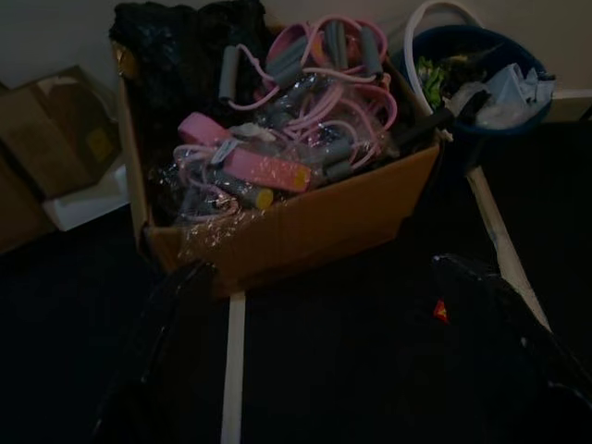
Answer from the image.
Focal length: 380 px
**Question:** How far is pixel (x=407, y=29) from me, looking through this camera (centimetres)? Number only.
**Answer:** 74.7

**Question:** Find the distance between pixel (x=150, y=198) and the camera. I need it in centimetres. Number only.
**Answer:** 63.0

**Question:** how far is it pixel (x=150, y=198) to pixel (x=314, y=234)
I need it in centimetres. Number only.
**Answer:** 29.7

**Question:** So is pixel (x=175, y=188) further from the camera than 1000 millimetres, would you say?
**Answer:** Nope.

